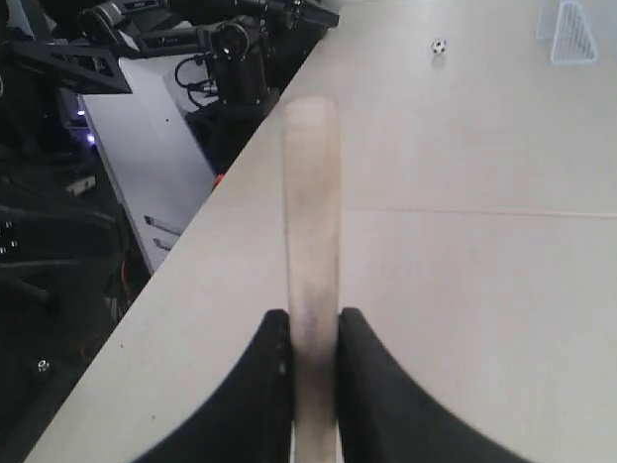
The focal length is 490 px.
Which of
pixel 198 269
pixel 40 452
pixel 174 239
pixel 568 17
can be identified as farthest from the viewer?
pixel 174 239

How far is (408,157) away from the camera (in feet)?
2.522

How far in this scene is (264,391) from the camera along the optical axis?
3.26 inches

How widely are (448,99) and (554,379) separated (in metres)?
0.636

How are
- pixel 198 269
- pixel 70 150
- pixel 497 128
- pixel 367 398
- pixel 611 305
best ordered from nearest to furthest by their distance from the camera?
pixel 367 398 → pixel 611 305 → pixel 198 269 → pixel 497 128 → pixel 70 150

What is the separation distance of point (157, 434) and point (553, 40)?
1.124 metres

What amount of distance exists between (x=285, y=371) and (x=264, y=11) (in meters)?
0.903

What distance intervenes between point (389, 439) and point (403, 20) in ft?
5.155

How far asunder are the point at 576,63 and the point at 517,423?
87.2cm

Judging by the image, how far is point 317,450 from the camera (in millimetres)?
107

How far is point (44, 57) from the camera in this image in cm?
110.4

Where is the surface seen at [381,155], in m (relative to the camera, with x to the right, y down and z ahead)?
(0.119, -0.123, 0.785)

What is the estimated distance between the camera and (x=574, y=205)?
2.033 ft

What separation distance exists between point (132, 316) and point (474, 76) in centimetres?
83.2

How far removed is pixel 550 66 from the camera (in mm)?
1009

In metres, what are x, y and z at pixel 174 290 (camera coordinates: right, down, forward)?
(-0.155, 0.069, 0.571)

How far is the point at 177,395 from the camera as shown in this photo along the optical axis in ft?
1.498

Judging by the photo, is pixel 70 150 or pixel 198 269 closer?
pixel 198 269

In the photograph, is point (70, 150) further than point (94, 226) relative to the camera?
Yes

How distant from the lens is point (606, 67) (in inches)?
38.01

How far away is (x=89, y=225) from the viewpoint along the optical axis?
26.6 centimetres

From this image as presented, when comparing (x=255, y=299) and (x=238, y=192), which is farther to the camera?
(x=238, y=192)

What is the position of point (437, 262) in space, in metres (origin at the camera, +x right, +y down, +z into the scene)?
(0.147, 0.035, 0.563)
